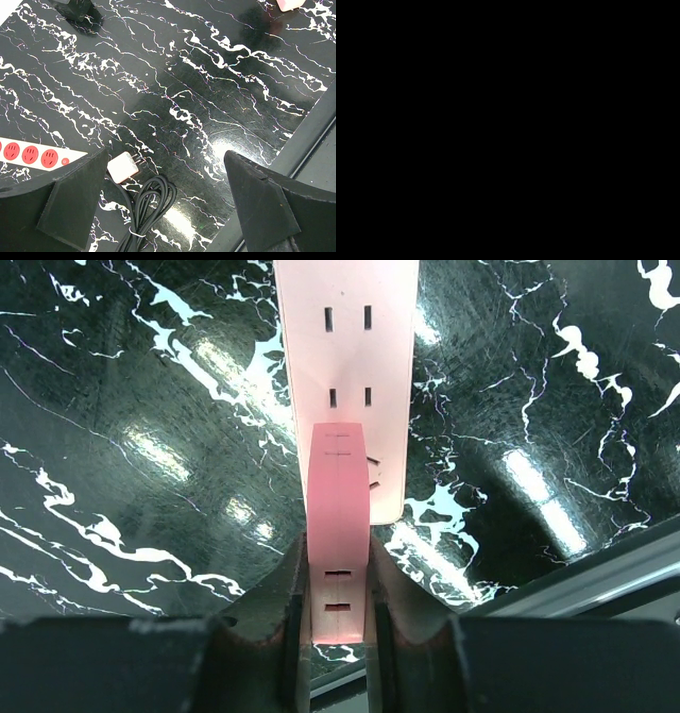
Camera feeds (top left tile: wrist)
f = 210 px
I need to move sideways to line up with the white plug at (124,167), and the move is 7.8 cm to the left.
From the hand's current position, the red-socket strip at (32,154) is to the left.
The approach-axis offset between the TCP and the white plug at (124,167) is 10.0 cm.
